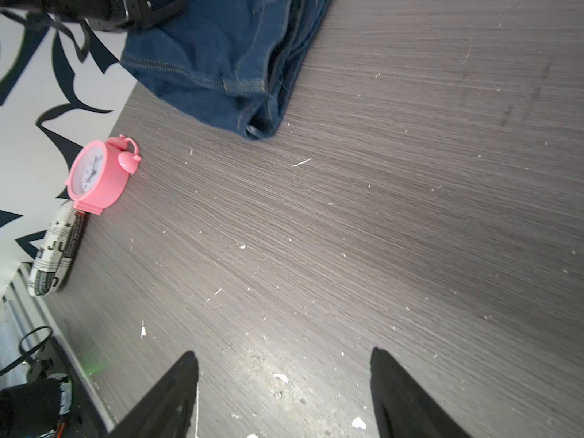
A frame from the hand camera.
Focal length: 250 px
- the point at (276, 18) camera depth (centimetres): 30.0
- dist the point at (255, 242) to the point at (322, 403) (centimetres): 16.2
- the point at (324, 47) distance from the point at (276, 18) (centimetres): 6.8
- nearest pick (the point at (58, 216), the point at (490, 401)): point at (490, 401)
